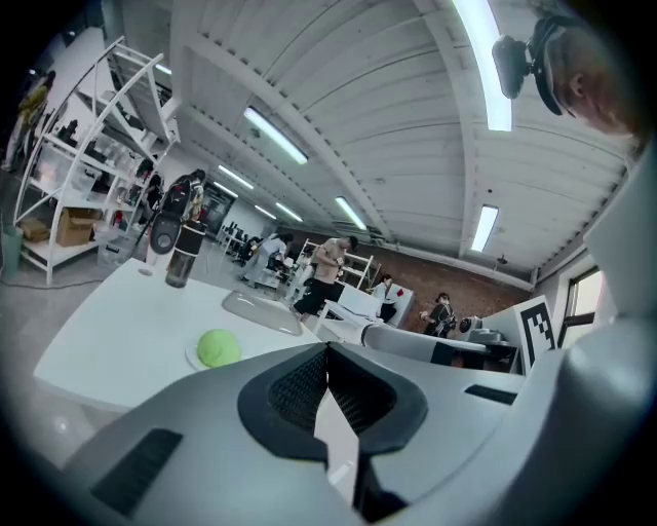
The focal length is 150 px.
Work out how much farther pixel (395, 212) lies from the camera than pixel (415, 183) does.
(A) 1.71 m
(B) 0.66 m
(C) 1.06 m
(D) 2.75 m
(C) 1.06 m
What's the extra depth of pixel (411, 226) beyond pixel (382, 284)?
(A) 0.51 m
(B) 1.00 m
(A) 0.51 m
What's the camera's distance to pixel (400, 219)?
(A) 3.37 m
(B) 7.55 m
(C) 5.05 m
(A) 3.37 m
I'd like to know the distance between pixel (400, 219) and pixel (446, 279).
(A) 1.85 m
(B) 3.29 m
(A) 1.85 m
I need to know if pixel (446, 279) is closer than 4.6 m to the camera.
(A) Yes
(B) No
(A) Yes
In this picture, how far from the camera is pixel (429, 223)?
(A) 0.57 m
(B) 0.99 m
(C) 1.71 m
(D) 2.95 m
(D) 2.95 m
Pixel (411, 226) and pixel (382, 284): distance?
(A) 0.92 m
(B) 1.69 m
(B) 1.69 m
